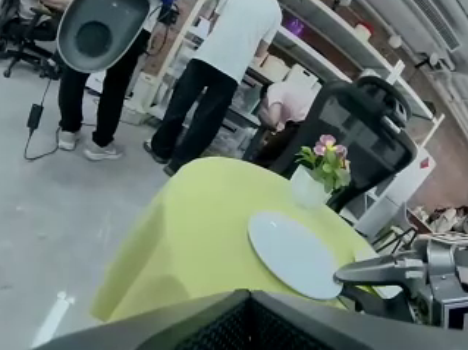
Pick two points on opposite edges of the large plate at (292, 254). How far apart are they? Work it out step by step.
True size ~ 14.5 cm
Edge pixels: (255, 215), (336, 296)
Size in the image = sqrt((336 - 255)**2 + (296 - 215)**2) = 115 px
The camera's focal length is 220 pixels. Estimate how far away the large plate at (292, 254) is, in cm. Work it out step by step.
Distance from the camera = focal length * true size / size in the image = 220 * 14.5 / 115 = 27.7 cm
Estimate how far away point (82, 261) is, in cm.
71.5
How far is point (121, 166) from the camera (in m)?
1.312
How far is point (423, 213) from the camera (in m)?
3.152
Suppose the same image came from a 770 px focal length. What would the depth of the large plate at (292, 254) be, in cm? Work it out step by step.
Distance from the camera = focal length * true size / size in the image = 770 * 14.5 / 115 = 97.1 cm
